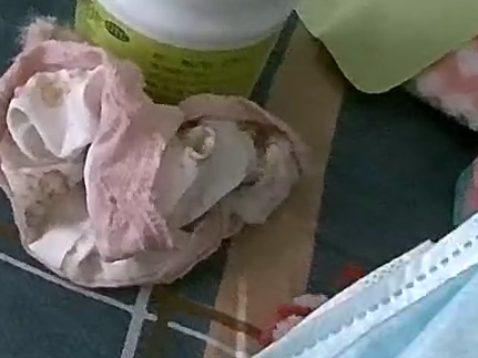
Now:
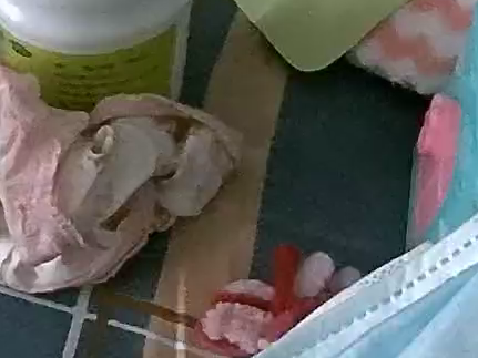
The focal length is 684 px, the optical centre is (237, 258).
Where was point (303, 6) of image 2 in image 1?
[368, 27]
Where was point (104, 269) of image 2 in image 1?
[173, 271]
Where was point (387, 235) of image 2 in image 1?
hidden
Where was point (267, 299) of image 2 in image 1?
hidden
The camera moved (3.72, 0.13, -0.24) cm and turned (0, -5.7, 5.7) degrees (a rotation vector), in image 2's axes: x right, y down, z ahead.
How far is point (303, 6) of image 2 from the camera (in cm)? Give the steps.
Match in image 1: (368, 27)
Lens distortion: too large to triangulate
Depth: about 22.3 cm
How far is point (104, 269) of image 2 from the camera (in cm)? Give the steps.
Match in image 1: (173, 271)
Lens distortion: small
With the camera's turn undone = (173, 271) rotated by (0, 5.7, -5.7) degrees = (243, 274)
Disparity in x = 243 - 104 = 139 px
Pixels from centre = 243 - 237 = 6 px
Depth = (focal length * move right - pixels from centre * move ahead) / disparity = (684 * 3.72 - 6 * (-0.24)) / 139 = (2544.48 - (-1.44)) / 139 = 2545.92 / 139 = 18.3 cm
